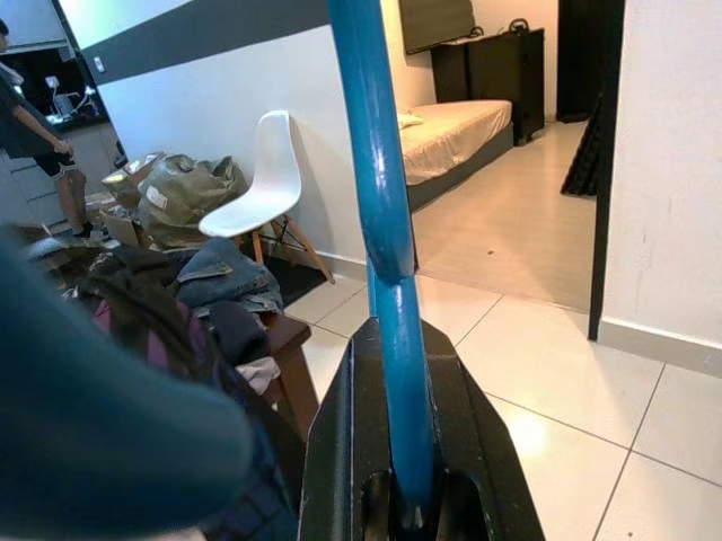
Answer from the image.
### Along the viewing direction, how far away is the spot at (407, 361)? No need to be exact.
Looking through the camera, the spot at (407, 361) is about 7 cm away.

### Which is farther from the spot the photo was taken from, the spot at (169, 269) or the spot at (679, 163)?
Measured from the camera, the farther of the spot at (169, 269) and the spot at (679, 163) is the spot at (679, 163).

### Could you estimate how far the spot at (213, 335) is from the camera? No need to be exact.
The z-distance from the camera to the spot at (213, 335) is 43 cm.

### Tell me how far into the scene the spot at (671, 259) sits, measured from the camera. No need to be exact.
Looking through the camera, the spot at (671, 259) is about 112 cm away.

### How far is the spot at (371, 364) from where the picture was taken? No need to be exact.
The camera depth at the spot at (371, 364) is 8 cm.

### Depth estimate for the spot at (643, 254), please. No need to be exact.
The distance between the lens and the spot at (643, 254) is 116 cm.

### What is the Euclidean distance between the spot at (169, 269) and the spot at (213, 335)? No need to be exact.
A string stretched from the spot at (169, 269) to the spot at (213, 335) would measure 13 cm.

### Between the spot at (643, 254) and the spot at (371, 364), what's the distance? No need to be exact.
Straight-line distance, the spot at (643, 254) to the spot at (371, 364): 130 cm.

